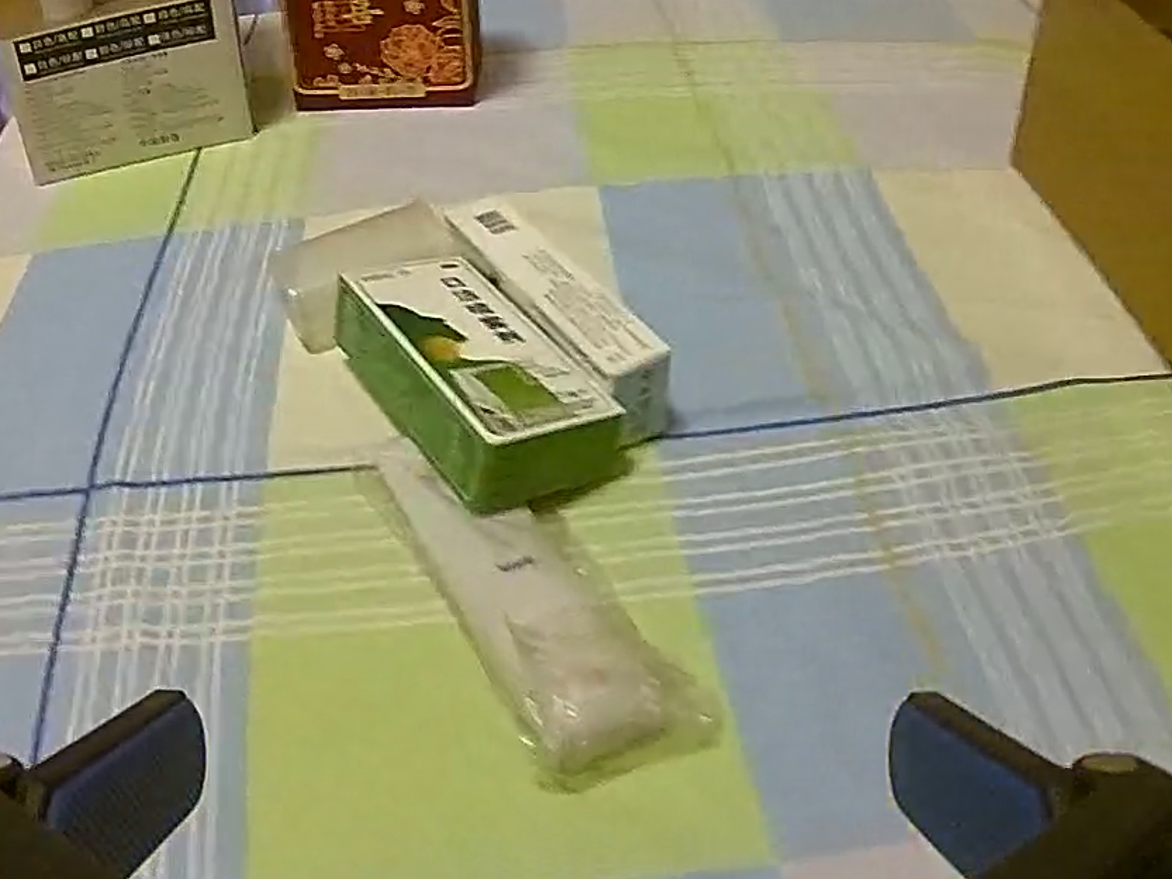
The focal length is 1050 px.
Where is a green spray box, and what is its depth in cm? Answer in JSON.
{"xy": [502, 415], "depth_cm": 34.0}
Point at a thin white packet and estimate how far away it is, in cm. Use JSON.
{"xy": [588, 694], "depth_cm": 28.8}
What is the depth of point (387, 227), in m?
0.433
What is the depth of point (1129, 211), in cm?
42.4
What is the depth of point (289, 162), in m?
0.537
